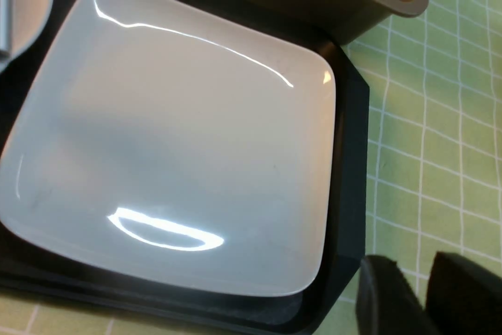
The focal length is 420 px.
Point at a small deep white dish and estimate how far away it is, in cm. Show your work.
Location: (162, 179)
Opposite edges: (23, 105), (329, 183)
Size in the image = sqrt((329 - 23)^2 + (183 - 105)^2) = 316 px
Real size ≈ 24.6 cm
Distance from the camera = focal length * real size / size in the image = 420 * 24.6 / 316 = 32.7 cm
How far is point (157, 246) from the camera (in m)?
0.312
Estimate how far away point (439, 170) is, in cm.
43.3
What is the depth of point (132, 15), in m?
0.367
